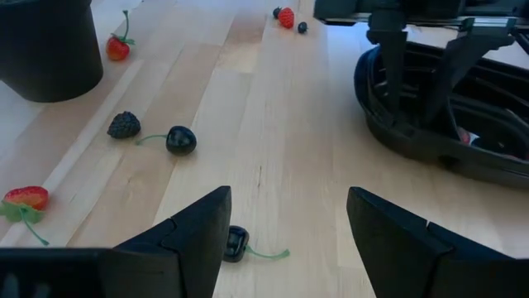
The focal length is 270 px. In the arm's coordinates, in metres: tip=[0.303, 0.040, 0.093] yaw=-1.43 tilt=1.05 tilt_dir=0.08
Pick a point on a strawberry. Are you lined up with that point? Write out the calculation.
Strawberry: at (24, 199)
Going straight down, the gripper lands at: (267, 271)
Gap right in the image: about -0.169 m
Gap up in the image: about 0.036 m
Image right, in the arm's axes = (cos(yaw), sin(yaw)) = (cos(-1.43), sin(-1.43)) = (0.140, -0.990)
Image up, in the arm's axes = (-sin(yaw), cos(yaw)) = (0.990, 0.140)
Move = gap right * image right + gap up * image up = -0.169 * (0.140, -0.990) + 0.036 * (0.990, 0.140) = (0.012, 0.172) m
Target = tip + move = (0.303, 0.040) + (0.012, 0.172) = (0.315, 0.212) m
Distance to move = sqrt(0.012^2 + 0.172^2) = 0.172 m
Lined up (within 0.02 m)? 0.172 >= 0.02, so no
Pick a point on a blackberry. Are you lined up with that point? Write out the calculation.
Blackberry: at (122, 125)
Going straight down, the gripper lands at: (267, 271)
Gap right in the image: about -0.128 m
Gap up in the image: about 0.110 m
Image right, in the arm's axes = (cos(yaw), sin(yaw)) = (cos(-1.43), sin(-1.43)) = (0.140, -0.990)
Image up, in the arm's axes = (-sin(yaw), cos(yaw)) = (0.990, 0.140)
Move = gap right * image right + gap up * image up = -0.128 * (0.140, -0.990) + 0.110 * (0.990, 0.140) = (0.091, 0.142) m
Target = tip + move = (0.303, 0.040) + (0.091, 0.142) = (0.394, 0.182) m
Distance to move = sqrt(0.091^2 + 0.142^2) = 0.169 m
Lined up (within 0.02 m)? 0.169 >= 0.02, so no
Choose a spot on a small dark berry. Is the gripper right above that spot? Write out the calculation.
Small dark berry: at (302, 26)
Going straight down, the gripper lands at: (267, 271)
Gap right in the image: about 0.048 m
Gap up in the image: about 0.327 m
Image right, in the arm's axes = (cos(yaw), sin(yaw)) = (cos(-1.43), sin(-1.43)) = (0.140, -0.990)
Image up, in the arm's axes = (-sin(yaw), cos(yaw)) = (0.990, 0.140)
Move = gap right * image right + gap up * image up = 0.048 * (0.140, -0.990) + 0.327 * (0.990, 0.140) = (0.330, -0.002) m
Target = tip + move = (0.303, 0.040) + (0.330, -0.002) = (0.633, 0.038) m
Distance to move = sqrt(0.330^2 + (-0.002)^2) = 0.330 m
Lined up (within 0.02 m)? 0.330 >= 0.02, so no
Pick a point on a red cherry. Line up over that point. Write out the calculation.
Red cherry: at (117, 47)
Going straight down, the gripper lands at: (267, 271)
Gap right in the image: about -0.171 m
Gap up in the image: about 0.225 m
Image right, in the arm's axes = (cos(yaw), sin(yaw)) = (cos(-1.43), sin(-1.43)) = (0.140, -0.990)
Image up, in the arm's axes = (-sin(yaw), cos(yaw)) = (0.990, 0.140)
Move = gap right * image right + gap up * image up = -0.171 * (0.140, -0.990) + 0.225 * (0.990, 0.140) = (0.199, 0.201) m
Target = tip + move = (0.303, 0.040) + (0.199, 0.201) = (0.502, 0.241) m
Distance to move = sqrt(0.199^2 + 0.201^2) = 0.283 m
Already lined up (within 0.02 m)? 0.283 >= 0.02, so no
